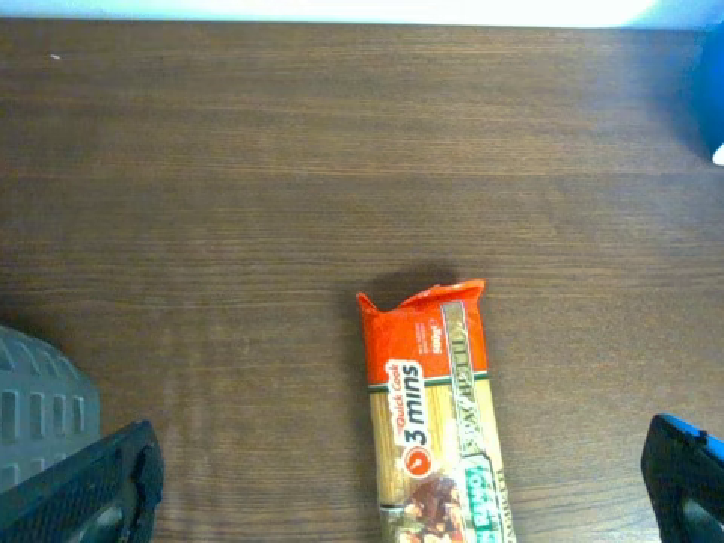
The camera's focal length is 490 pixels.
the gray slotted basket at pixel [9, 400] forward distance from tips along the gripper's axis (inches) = 4
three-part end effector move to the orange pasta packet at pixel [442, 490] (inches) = right 1; down 7; forward 6
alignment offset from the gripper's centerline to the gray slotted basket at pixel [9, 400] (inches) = left 7; down 3
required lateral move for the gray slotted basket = left
